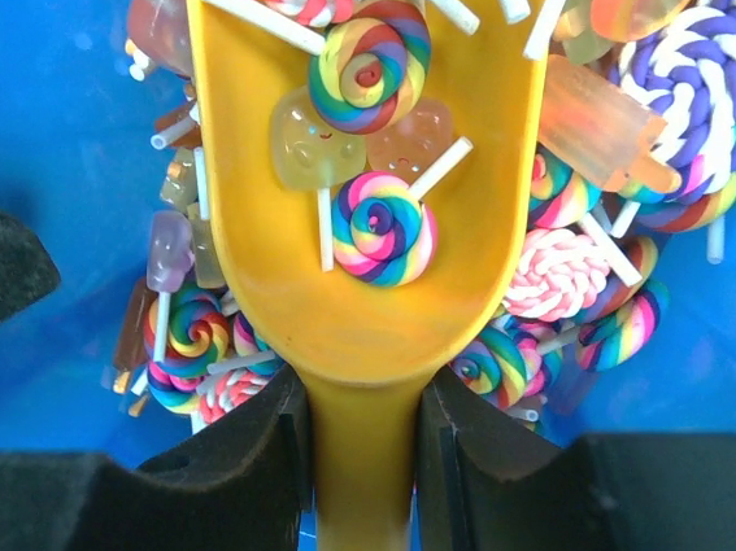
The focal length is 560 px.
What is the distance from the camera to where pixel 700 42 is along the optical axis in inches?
4.00

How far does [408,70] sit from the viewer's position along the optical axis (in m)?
0.110

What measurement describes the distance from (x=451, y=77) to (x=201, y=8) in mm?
49

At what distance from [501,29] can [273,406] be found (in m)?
0.079

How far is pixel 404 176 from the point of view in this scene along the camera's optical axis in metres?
0.126

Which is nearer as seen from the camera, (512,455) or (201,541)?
(201,541)

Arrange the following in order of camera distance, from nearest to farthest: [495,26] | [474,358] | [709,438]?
[709,438] < [495,26] < [474,358]

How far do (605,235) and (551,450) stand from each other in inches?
2.56

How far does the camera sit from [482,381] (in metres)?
0.147

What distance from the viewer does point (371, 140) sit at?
0.123 m

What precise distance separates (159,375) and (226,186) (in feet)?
0.281

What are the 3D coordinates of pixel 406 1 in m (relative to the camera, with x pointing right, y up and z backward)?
(0.007, 0.051, -0.105)

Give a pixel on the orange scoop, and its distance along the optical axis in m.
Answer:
(395, 327), 0.118 m

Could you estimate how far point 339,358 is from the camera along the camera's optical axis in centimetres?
11.0

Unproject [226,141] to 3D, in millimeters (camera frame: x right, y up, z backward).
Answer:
(-26, 25, -105)

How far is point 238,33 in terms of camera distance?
101 millimetres

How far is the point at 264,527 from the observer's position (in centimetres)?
7.0

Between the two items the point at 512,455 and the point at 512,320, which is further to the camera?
the point at 512,320
